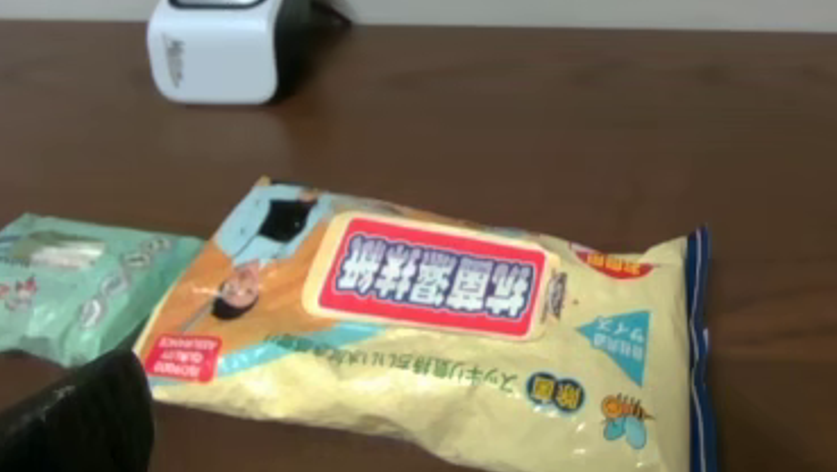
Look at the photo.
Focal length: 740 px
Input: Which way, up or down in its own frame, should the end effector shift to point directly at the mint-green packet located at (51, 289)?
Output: Down.
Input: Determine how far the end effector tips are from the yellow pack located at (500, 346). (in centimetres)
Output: Approximately 16.4 cm.
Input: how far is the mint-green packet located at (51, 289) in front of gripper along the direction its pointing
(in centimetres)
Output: Approximately 17.7 cm.
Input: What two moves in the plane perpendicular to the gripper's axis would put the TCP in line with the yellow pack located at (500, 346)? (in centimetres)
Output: 0.3 cm left, 10.0 cm down.
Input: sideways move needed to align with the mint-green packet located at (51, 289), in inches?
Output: 7.5 in left.
